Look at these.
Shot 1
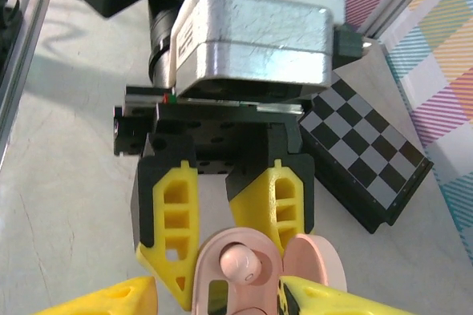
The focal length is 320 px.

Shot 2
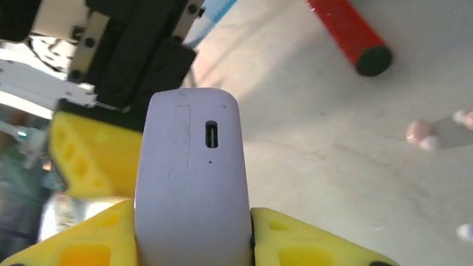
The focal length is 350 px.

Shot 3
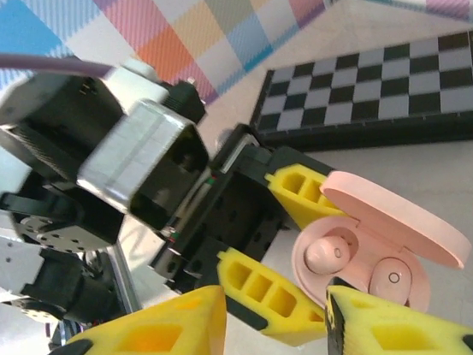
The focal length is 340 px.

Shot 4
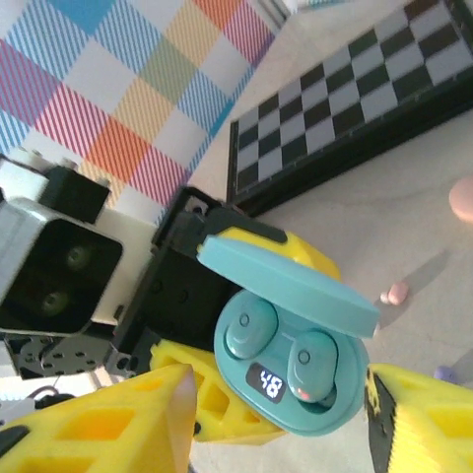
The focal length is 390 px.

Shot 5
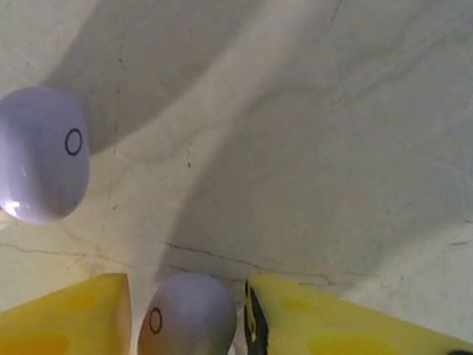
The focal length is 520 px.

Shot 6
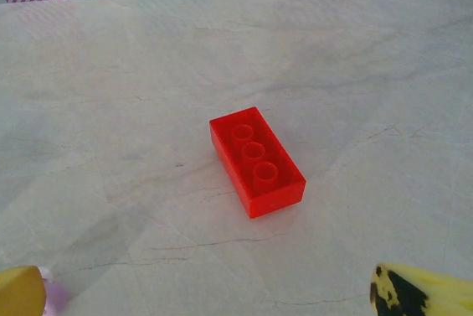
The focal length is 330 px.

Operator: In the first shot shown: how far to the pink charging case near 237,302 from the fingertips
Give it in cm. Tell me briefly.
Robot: Close to 4.4 cm.
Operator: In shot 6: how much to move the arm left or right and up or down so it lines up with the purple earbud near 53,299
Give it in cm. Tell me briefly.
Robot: Needs 7.2 cm left and 5.7 cm down to point at the purple earbud near 53,299.
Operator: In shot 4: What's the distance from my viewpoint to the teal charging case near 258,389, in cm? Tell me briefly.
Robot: Somewhere near 13.0 cm.
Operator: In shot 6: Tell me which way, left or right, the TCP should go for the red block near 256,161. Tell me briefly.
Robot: right
